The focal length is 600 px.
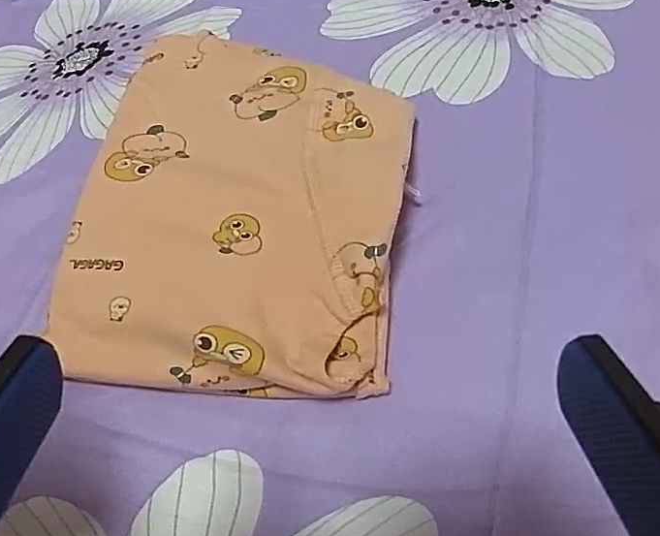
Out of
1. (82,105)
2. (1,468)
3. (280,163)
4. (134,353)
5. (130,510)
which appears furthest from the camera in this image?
(82,105)

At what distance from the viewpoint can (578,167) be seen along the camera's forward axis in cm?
32.4

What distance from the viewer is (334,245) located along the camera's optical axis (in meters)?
0.282

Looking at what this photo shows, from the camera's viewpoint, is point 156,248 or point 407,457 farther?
point 156,248

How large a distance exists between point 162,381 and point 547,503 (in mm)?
184

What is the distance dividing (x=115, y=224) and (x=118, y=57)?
0.637ft

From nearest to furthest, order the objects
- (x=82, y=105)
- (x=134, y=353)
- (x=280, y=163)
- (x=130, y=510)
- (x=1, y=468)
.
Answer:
(x=1, y=468) < (x=130, y=510) < (x=134, y=353) < (x=280, y=163) < (x=82, y=105)

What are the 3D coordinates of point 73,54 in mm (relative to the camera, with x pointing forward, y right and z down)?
(446, -218, -174)

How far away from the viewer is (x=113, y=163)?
33.2cm

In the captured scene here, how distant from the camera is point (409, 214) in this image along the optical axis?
325mm

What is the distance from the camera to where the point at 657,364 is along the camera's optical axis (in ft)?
0.841

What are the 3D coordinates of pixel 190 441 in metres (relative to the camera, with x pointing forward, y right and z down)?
(0.267, -0.064, 0.083)

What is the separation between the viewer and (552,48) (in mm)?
378

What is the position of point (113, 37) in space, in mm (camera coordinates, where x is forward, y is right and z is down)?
(446, -182, -188)

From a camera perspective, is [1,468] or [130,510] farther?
[130,510]

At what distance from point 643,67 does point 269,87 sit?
0.259 m

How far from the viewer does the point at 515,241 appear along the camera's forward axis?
0.305 metres

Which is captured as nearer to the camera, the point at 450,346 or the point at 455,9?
the point at 450,346

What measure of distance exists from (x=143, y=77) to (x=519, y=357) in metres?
0.289

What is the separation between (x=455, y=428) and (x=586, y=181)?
0.533ft

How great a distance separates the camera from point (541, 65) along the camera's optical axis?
370 millimetres

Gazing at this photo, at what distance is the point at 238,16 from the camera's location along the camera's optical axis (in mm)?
437

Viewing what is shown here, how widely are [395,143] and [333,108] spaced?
0.044 meters
